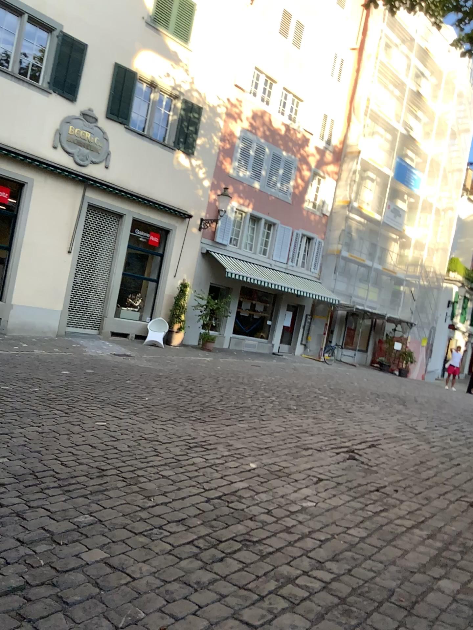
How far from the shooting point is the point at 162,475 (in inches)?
162

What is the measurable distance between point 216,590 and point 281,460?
2529 millimetres

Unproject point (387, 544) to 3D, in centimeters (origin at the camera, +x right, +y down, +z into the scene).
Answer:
(92, 144, 320)

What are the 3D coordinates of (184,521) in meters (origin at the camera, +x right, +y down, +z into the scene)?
(-0.32, 1.33, 3.26)

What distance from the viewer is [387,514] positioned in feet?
12.2

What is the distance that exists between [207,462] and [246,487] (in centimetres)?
63

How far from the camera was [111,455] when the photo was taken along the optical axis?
4.49m

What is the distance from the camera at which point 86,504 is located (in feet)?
10.9

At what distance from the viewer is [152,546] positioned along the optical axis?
2865 millimetres

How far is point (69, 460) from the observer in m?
4.22

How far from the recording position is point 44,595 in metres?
2.29

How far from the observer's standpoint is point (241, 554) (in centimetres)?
288

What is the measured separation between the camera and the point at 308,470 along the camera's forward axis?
4.70 meters

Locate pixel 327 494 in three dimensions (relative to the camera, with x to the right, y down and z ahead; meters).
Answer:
(0.71, 1.45, 4.05)
